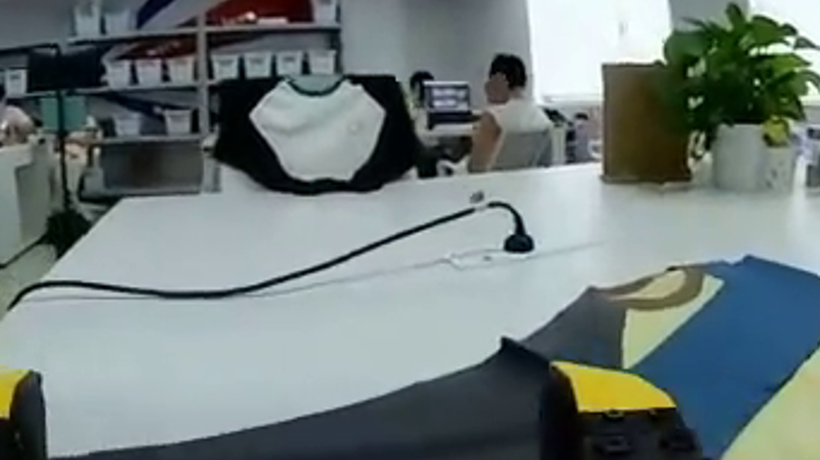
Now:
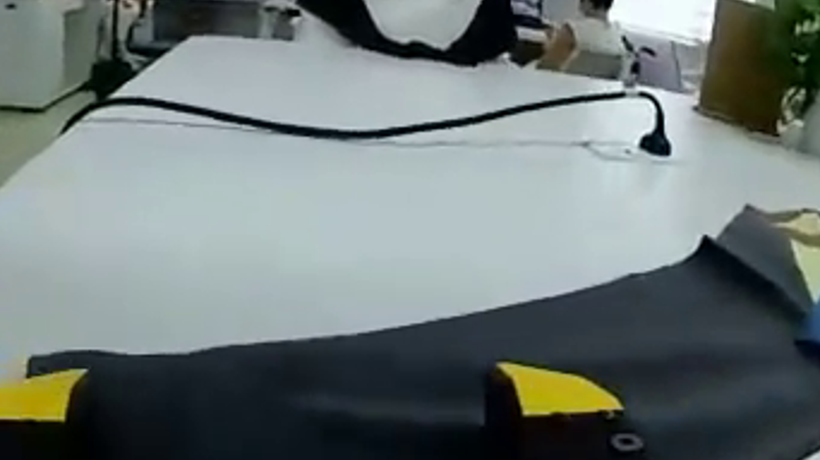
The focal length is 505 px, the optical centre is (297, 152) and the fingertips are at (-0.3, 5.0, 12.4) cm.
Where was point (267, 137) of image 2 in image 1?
[169, 304]
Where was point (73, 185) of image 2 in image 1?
[21, 357]
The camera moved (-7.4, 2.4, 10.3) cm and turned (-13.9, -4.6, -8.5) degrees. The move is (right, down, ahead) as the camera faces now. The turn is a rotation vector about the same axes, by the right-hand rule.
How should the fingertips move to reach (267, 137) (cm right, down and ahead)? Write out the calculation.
Match in image 1: (169, 304)
Lens distortion: too large to triangulate
Depth: about 35.6 cm
Right of the camera = (x - centre x) * depth / focal length = (267 - 297) * 35.6 / 505 = -2.1 cm
Down from the camera = (y - centre y) * depth / focal length = (137 - 152) * 35.6 / 505 = -1.1 cm
Offset = (right, down, depth) - fingertips = (-2.1, -1.1, 35.6) - (-0.3, 5.0, 12.4) = (-1.8, -6.1, 23.2) cm
Between the fingers? no
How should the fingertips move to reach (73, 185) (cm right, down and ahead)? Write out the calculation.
Match in image 1: (21, 357)
Lens distortion: too large to triangulate
Depth: about 24.9 cm
Right of the camera: about -11.9 cm
Down from the camera: about 1.8 cm
Offset = (right, down, depth) - fingertips = (-11.9, 1.8, 24.9) - (-0.3, 5.0, 12.4) = (-11.6, -3.2, 12.5) cm
Between the fingers? no
